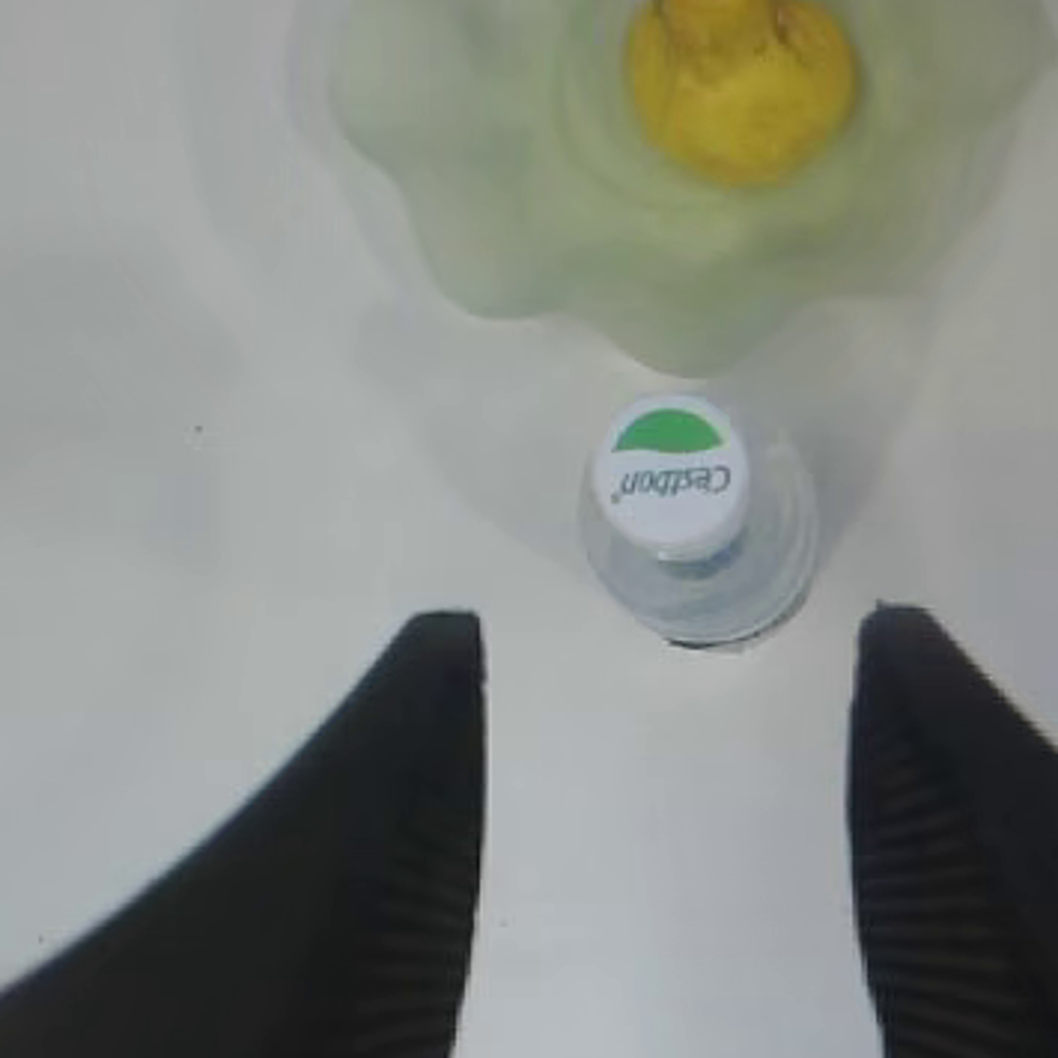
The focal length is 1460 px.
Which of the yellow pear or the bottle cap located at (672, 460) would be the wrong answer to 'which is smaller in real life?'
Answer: The yellow pear
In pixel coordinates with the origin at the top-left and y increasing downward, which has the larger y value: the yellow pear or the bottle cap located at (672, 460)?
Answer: The bottle cap
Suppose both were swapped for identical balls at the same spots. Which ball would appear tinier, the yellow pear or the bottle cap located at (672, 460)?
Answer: The yellow pear
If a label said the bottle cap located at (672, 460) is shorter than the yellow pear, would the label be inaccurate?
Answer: No
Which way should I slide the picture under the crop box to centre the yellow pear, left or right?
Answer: Left
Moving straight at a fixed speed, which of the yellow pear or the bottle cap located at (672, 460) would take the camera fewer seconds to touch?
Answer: The bottle cap
